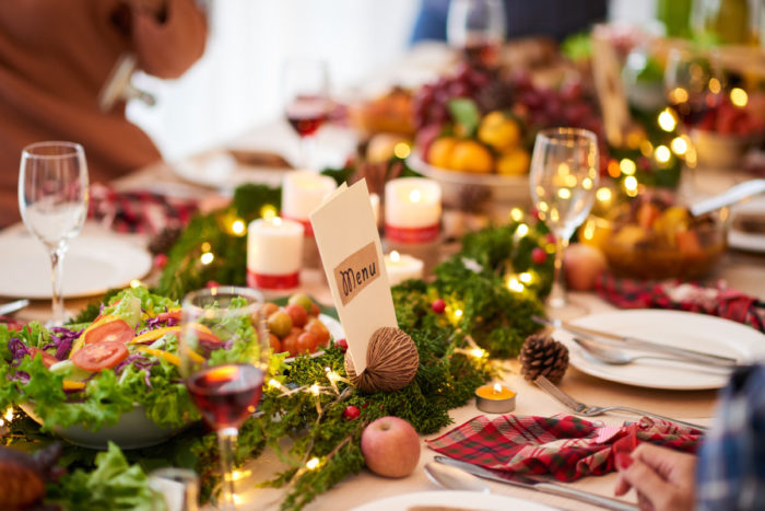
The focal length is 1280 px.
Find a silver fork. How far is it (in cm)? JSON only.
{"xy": [600, 409], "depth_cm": 126.8}
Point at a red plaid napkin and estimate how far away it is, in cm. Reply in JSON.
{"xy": [555, 443], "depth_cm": 118.0}
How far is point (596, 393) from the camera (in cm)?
134.0
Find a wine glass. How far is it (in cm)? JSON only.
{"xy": [564, 196], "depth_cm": 152.7}
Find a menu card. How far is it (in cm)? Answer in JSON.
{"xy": [354, 267], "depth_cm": 122.5}
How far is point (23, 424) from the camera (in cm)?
118.3
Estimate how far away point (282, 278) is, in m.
1.581
